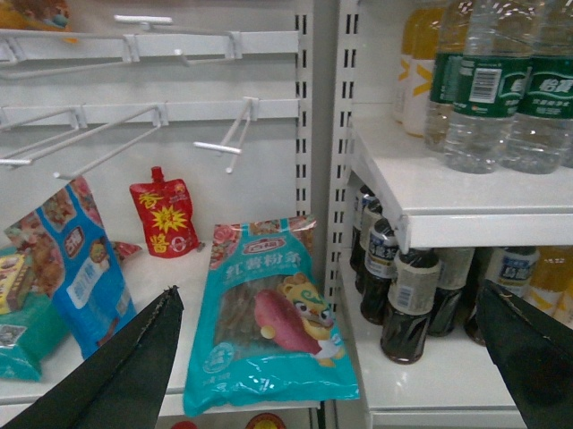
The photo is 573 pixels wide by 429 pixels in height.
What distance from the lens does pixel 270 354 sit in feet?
1.407

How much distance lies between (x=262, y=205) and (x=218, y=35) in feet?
1.002

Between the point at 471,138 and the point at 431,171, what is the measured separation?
0.169 ft

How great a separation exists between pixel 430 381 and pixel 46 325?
0.526 meters

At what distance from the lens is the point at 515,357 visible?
8.6 centimetres

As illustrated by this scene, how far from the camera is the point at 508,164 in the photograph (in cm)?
40.5

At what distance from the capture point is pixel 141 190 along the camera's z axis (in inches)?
24.10

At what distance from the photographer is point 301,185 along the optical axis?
698 millimetres

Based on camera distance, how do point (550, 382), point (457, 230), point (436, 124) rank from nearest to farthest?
point (550, 382) < point (457, 230) < point (436, 124)

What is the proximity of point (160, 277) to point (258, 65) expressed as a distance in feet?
1.288

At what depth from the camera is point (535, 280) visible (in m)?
0.518

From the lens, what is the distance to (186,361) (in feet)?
1.535

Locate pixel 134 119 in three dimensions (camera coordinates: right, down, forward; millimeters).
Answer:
(-254, -167, 579)

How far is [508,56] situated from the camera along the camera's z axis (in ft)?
1.096

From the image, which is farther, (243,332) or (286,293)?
(286,293)

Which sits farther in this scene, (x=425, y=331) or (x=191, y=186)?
(x=191, y=186)

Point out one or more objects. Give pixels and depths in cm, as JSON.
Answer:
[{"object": "teal snack bag", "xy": [269, 314], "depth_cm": 47.9}, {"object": "perforated upright post", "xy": [341, 135], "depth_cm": 64.6}]

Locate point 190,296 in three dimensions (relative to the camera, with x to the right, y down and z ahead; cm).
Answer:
(-16.7, 11.9, 58.5)
